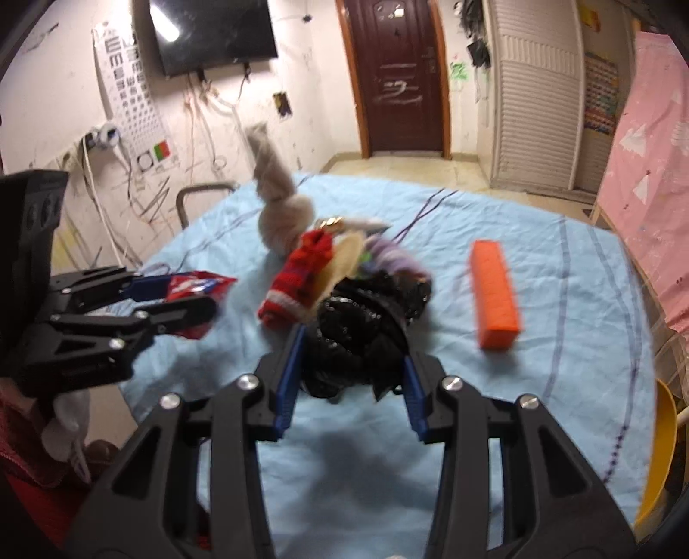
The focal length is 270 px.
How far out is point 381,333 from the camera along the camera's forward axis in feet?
0.313

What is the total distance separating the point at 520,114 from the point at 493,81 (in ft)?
0.980

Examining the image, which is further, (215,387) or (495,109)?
(495,109)

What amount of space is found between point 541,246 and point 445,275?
0.113m

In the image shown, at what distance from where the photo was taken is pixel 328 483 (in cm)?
10.5

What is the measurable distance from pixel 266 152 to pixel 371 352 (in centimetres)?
18.9

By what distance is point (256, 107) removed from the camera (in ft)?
4.276

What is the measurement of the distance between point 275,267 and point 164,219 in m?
0.936

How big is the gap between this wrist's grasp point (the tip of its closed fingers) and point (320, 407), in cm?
5.0

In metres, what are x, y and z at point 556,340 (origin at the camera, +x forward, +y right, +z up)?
(0.142, 0.148, -0.050)

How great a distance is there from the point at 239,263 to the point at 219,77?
4.344ft

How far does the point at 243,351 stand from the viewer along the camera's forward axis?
0.178 m

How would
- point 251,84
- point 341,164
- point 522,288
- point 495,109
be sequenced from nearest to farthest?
point 522,288 < point 251,84 < point 495,109 < point 341,164

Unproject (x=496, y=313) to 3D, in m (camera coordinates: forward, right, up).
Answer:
(0.145, 0.091, -0.026)

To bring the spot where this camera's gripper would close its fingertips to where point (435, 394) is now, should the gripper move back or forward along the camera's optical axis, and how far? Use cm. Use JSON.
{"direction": "back", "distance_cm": 5.4}

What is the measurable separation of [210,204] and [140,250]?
0.423 m

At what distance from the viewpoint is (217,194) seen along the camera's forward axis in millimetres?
1126

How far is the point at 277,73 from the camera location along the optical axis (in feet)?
4.658

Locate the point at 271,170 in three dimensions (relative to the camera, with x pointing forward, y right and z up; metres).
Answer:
(0.211, -0.067, 0.087)

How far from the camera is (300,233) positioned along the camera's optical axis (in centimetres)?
22.9

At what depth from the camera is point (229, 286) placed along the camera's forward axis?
167mm

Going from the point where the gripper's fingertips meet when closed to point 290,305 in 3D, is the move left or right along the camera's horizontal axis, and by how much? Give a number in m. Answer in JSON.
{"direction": "left", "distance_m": 0.035}

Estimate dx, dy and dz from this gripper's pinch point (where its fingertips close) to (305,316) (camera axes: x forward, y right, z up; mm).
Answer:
(23, -26, 10)

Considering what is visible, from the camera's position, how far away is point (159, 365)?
170 millimetres

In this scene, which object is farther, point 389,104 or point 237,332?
point 389,104

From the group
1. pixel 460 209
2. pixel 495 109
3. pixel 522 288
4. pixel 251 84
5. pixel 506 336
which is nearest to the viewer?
pixel 506 336
